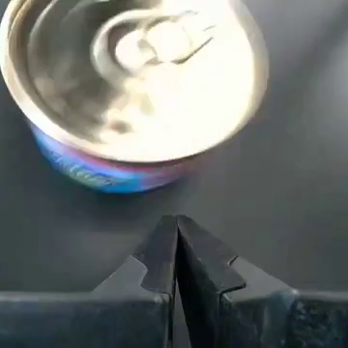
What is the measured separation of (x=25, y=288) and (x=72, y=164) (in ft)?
0.163

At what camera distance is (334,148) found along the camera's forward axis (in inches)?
6.65

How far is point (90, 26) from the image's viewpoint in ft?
0.323

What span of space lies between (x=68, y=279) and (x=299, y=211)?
0.107 m

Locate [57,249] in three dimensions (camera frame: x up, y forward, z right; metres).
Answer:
(-0.029, 0.116, -0.045)

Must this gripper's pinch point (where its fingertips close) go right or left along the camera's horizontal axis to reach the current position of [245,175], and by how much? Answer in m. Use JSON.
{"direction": "right", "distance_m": 0.032}

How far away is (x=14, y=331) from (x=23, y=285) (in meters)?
0.088

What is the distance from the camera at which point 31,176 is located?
0.404ft

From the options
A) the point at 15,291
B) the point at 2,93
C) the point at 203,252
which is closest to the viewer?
the point at 203,252

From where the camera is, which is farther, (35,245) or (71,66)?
(35,245)

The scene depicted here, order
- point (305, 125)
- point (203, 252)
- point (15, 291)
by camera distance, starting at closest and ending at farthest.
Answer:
point (203, 252)
point (15, 291)
point (305, 125)

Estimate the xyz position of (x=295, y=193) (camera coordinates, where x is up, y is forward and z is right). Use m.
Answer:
(-0.009, 0.153, 0.057)

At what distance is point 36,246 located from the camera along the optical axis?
0.115 m

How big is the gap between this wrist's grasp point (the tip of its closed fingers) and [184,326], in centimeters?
3.8

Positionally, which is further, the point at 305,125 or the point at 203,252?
the point at 305,125

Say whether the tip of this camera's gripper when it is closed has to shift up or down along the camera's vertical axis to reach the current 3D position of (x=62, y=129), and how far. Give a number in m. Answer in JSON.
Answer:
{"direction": "up", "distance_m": 0.033}

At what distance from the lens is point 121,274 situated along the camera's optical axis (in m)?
0.064

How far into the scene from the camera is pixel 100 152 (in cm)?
8.5

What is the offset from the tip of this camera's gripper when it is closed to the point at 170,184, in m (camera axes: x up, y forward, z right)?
(0.015, 0.027, -0.003)

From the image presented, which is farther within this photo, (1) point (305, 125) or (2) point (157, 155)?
(1) point (305, 125)

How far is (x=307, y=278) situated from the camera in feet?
0.457

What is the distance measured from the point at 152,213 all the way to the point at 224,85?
60 millimetres

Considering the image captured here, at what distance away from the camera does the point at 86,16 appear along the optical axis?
0.326 feet

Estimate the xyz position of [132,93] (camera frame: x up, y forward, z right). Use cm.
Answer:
(2.4, 9.3, -1.2)

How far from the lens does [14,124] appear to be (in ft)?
0.423

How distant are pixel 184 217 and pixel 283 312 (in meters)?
0.064

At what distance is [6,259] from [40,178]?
0.110 feet
